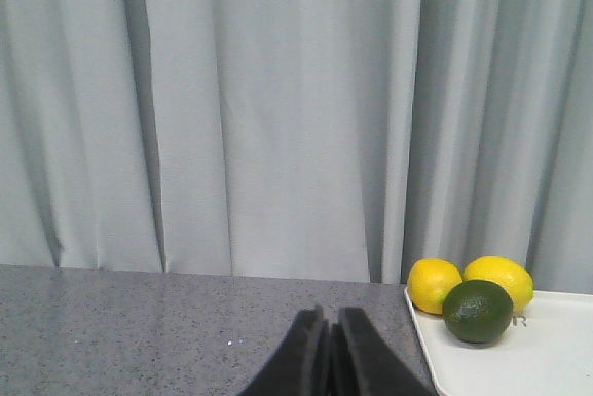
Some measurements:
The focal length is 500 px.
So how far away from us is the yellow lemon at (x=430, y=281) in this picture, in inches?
23.2 inches
